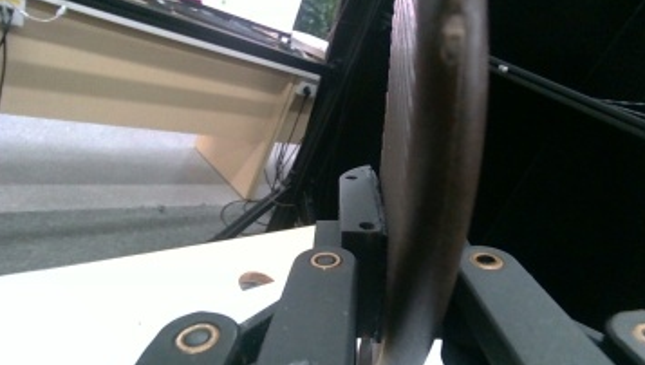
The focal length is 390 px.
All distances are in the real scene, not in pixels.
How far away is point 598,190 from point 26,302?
3.925ft

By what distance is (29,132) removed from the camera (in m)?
1.75

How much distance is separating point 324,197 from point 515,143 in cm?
74.8

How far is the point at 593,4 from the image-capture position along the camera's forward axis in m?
1.01

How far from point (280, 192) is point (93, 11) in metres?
0.89

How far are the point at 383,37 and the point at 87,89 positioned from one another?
100.3 centimetres

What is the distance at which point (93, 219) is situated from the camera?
1436mm

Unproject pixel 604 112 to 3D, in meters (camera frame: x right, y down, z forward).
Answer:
(0.725, -0.179, 0.972)

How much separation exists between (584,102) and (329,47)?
850mm

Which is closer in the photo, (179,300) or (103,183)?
(179,300)

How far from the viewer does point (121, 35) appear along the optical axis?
1281 millimetres

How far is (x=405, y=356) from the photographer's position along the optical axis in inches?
2.90

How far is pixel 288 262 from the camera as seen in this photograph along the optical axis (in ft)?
1.67

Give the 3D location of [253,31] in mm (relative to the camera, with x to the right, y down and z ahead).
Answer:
(-305, -677, 1799)

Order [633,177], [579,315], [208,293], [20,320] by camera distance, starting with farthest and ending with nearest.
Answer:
[579,315], [633,177], [208,293], [20,320]

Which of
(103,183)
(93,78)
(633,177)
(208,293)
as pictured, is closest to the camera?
(208,293)

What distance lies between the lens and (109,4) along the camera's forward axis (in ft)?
2.89

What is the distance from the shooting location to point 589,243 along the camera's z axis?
40.32 inches

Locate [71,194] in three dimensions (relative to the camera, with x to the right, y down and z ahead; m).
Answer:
(-0.941, 0.045, 1.509)

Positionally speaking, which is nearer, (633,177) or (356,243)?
(356,243)

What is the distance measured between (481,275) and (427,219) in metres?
0.02

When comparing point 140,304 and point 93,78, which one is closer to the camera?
point 140,304

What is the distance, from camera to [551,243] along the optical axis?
1.08 m
